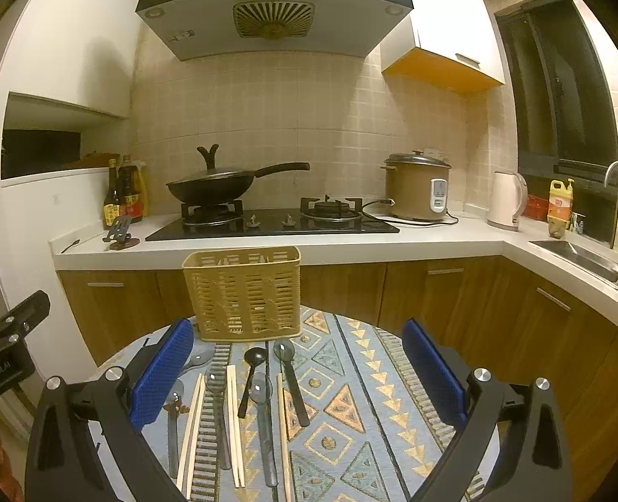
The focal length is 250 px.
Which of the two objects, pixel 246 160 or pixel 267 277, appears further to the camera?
pixel 246 160

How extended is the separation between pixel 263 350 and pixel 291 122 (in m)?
0.98

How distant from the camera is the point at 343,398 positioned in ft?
0.97

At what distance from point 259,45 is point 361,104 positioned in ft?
1.82

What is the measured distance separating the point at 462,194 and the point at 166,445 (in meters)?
1.60

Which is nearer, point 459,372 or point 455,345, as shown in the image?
point 459,372

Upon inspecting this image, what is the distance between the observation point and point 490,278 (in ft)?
2.39

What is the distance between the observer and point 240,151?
1039 millimetres

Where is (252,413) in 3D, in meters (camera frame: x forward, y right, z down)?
(0.271, -0.071, 0.208)

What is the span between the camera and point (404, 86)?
1.03 metres

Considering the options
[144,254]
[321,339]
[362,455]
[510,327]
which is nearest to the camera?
[362,455]

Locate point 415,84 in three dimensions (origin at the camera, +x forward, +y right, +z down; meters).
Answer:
(1.027, 0.562, -0.866)

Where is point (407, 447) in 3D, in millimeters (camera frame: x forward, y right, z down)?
(212, 117, 228)

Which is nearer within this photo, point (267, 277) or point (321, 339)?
point (267, 277)

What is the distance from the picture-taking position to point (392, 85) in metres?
1.02

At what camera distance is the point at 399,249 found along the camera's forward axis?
0.61 meters

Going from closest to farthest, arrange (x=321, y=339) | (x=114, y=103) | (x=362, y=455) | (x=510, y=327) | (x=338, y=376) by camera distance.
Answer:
(x=362, y=455) < (x=338, y=376) < (x=321, y=339) < (x=510, y=327) < (x=114, y=103)

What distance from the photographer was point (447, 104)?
107.7 cm

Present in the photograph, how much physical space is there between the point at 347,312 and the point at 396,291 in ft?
0.49

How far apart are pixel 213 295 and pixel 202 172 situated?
53.2 centimetres

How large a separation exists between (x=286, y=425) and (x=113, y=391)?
0.878 feet

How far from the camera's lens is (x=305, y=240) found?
611 millimetres

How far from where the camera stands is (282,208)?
1.05m
